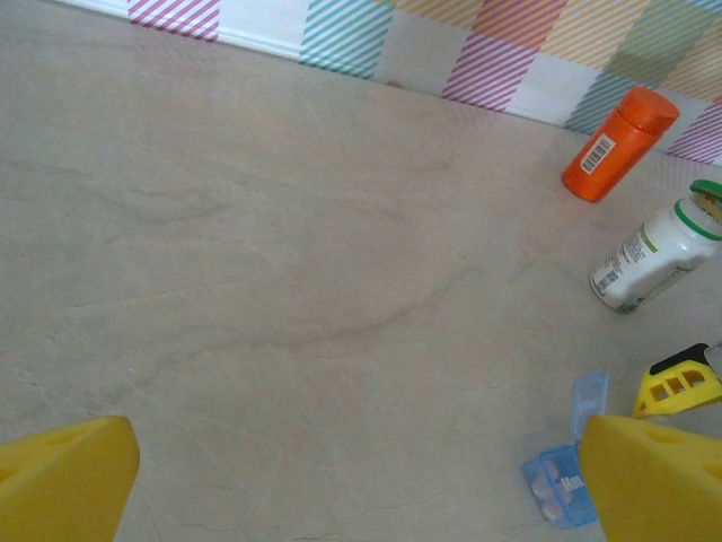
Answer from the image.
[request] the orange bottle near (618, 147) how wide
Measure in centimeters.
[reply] 5.1 centimeters
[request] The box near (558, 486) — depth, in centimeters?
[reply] 24.6 centimeters
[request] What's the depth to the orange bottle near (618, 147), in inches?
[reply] 16.9 inches
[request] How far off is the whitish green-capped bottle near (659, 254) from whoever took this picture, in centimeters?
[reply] 33.4 centimeters
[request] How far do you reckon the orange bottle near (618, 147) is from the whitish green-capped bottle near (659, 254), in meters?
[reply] 0.148 meters
